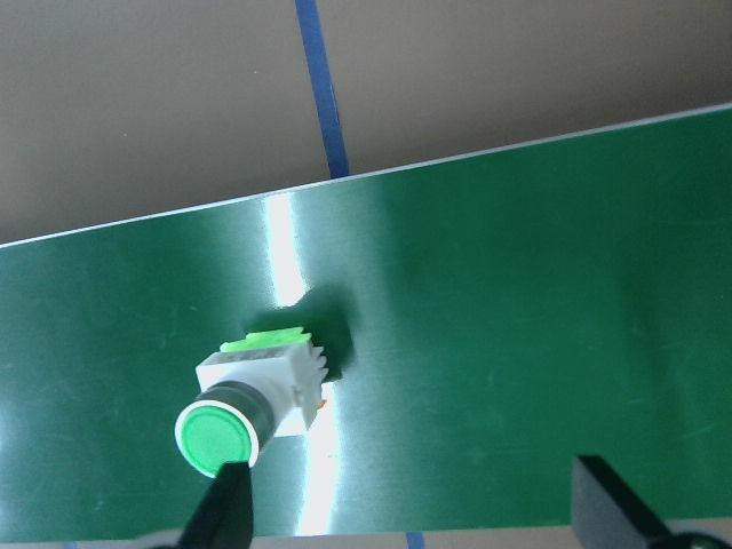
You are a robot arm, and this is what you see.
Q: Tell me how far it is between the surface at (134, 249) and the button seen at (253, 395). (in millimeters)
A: 88 millimetres
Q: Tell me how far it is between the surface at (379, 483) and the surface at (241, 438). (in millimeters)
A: 76 millimetres
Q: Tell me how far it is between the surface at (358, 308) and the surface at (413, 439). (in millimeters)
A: 59 millimetres
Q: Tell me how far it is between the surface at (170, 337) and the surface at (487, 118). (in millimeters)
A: 174 millimetres
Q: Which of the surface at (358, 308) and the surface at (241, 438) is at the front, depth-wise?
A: The surface at (241, 438)
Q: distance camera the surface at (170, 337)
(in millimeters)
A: 228 millimetres
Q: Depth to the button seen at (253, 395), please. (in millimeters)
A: 181 millimetres
